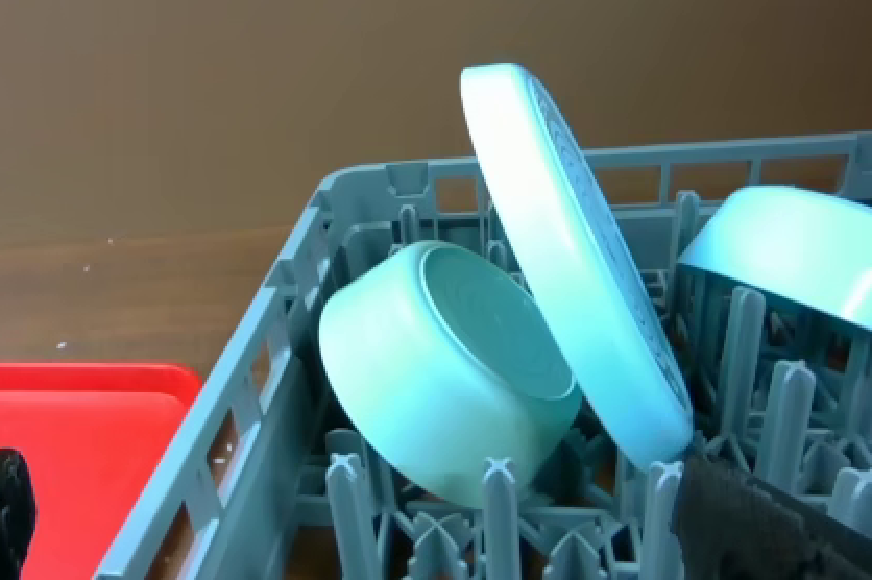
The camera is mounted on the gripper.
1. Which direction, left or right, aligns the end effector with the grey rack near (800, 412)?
Right
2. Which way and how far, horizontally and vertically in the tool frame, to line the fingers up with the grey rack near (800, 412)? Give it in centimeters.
16.0 cm right and 8.8 cm down
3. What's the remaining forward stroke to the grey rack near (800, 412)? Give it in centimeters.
12.4 cm
